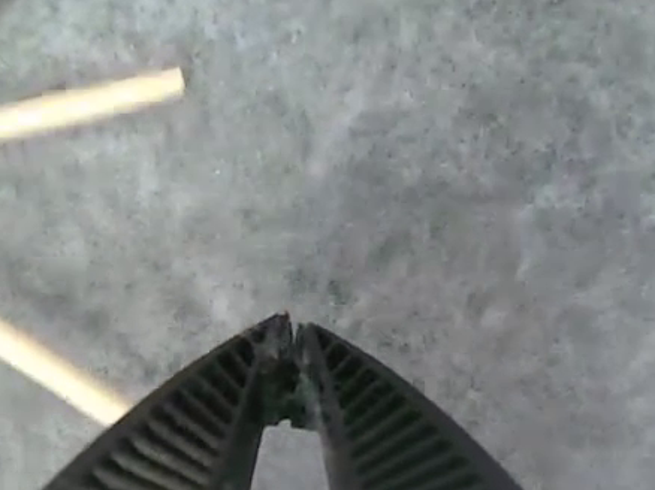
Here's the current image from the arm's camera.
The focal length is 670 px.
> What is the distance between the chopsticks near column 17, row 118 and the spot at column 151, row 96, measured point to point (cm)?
My estimate is 2.6 centimeters.
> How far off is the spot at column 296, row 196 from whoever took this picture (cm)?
Approximately 14.1 centimeters.
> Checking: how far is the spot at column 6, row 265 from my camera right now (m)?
0.140 meters.
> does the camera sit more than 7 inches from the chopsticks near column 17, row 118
no
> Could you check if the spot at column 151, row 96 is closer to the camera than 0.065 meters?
no
